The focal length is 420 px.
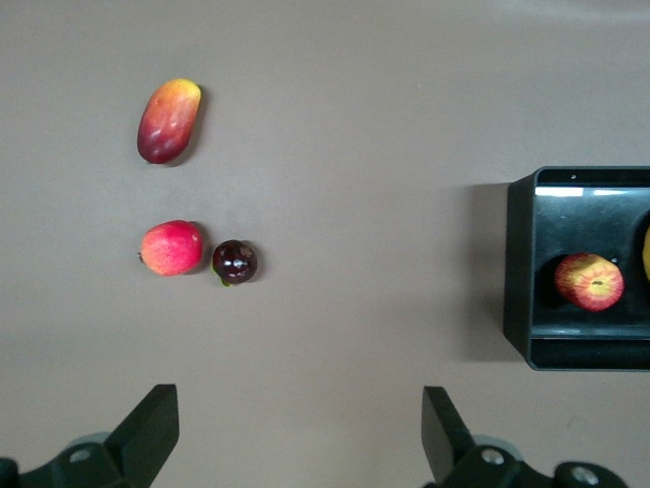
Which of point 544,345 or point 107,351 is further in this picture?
point 107,351

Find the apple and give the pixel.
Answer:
(588, 282)

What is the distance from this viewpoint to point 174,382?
0.619m

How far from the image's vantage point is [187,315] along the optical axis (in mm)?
611

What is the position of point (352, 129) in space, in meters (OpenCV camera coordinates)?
(0.039, -0.160, 0.583)

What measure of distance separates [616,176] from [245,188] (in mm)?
486

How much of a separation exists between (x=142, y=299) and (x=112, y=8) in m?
0.419

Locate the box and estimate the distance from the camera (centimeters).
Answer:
(519, 267), 52.2 centimeters

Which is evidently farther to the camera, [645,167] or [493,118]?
[493,118]

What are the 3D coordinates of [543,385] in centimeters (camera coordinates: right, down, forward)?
(31.8, 20.6, 59.5)

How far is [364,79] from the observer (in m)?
0.578

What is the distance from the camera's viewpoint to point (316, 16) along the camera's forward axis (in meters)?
0.576

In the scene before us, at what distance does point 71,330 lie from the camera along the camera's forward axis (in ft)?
2.038

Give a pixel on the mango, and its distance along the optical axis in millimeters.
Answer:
[169, 120], 542 millimeters

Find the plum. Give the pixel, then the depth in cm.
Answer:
[233,263], 55.0 cm

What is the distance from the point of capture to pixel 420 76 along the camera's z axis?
574 millimetres

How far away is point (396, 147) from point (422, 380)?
0.337 m

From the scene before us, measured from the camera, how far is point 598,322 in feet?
1.915

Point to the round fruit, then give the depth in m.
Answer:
(171, 248), 0.539 m

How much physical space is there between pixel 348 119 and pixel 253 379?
15.77 inches

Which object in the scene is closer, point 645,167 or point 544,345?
point 645,167

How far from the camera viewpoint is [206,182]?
59.8 cm
